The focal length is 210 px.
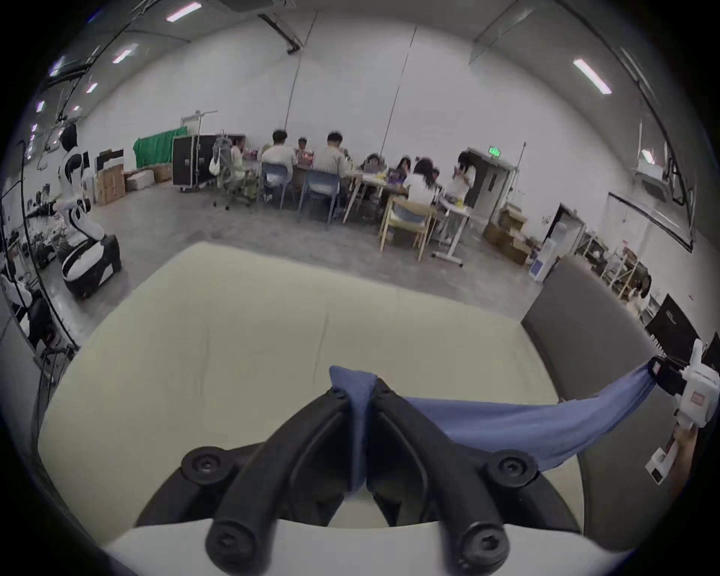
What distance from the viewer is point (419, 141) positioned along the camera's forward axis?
4334mm

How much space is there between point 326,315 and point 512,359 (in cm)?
84.2

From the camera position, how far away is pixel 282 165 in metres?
2.55

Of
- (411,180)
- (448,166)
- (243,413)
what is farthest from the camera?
(448,166)

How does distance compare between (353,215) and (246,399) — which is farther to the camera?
(353,215)

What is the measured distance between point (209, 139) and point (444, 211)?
504.7cm

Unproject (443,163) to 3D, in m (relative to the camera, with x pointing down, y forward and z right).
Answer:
(-3.191, 4.566, 2.104)

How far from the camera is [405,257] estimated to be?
8.687ft

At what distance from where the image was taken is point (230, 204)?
3.06m

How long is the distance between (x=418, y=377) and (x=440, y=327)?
0.31 metres

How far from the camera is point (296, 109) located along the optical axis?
13.182ft

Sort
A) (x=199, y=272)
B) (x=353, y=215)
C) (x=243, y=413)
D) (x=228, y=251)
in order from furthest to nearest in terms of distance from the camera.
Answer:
(x=353, y=215) → (x=228, y=251) → (x=199, y=272) → (x=243, y=413)

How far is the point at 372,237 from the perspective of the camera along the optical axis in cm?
297.6

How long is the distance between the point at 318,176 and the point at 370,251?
3.844 feet

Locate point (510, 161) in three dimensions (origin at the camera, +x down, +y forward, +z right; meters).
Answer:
(-3.491, 4.176, 4.084)

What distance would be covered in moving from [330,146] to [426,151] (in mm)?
3324

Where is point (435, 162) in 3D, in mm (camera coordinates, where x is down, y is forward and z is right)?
(-3197, 4588, 1896)

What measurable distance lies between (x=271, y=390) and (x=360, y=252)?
2.12m

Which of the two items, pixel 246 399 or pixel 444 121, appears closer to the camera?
pixel 246 399

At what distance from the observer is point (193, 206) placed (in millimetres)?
2773

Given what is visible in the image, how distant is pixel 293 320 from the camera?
2.370 feet

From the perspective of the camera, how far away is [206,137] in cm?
296.2

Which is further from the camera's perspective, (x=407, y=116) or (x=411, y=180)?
(x=407, y=116)
